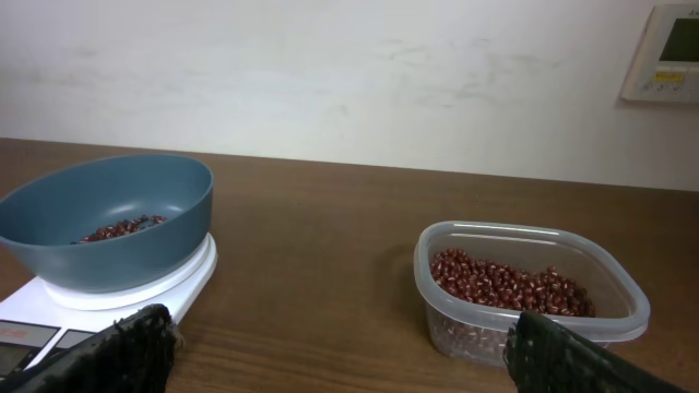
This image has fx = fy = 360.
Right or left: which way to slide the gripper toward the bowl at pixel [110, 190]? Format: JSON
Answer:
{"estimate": "left"}
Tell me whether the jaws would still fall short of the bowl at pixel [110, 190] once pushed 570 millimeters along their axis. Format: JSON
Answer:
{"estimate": false}
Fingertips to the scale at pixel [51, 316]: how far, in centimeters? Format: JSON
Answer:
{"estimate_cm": 31.7}
